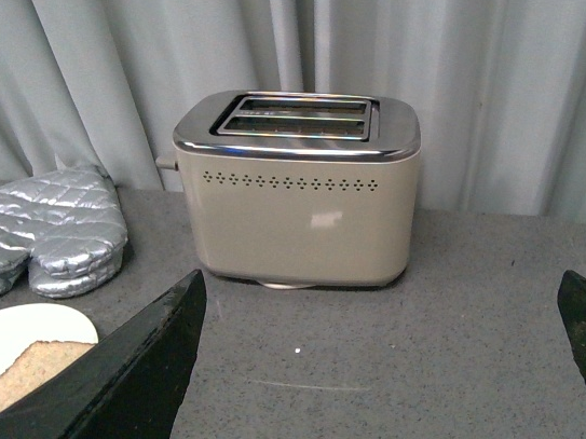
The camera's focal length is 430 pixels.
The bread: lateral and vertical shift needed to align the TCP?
11.1 in to the left, 10.6 in down.
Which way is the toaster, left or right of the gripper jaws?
Left.
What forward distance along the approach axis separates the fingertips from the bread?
7.3 in.
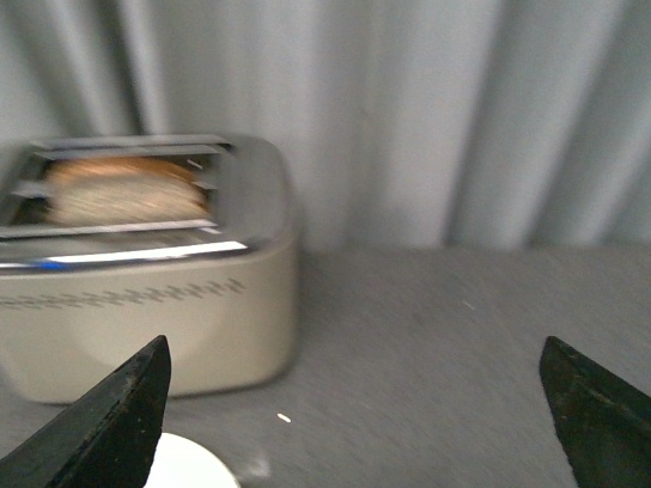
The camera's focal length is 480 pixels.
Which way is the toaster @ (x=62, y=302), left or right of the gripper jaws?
Left.
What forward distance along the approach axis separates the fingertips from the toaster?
6.9 in.
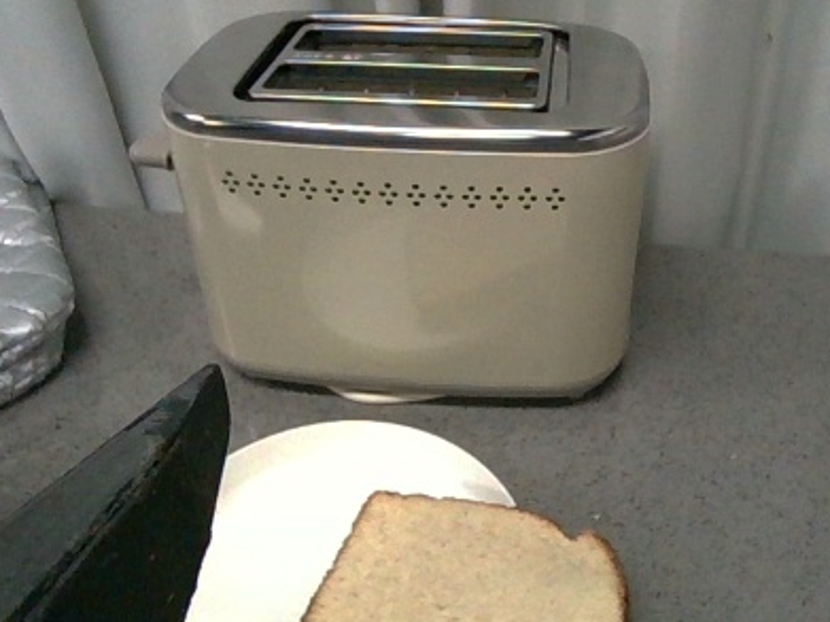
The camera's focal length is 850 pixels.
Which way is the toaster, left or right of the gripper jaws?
Left.
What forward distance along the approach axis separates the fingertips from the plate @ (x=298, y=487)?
9.0 in.
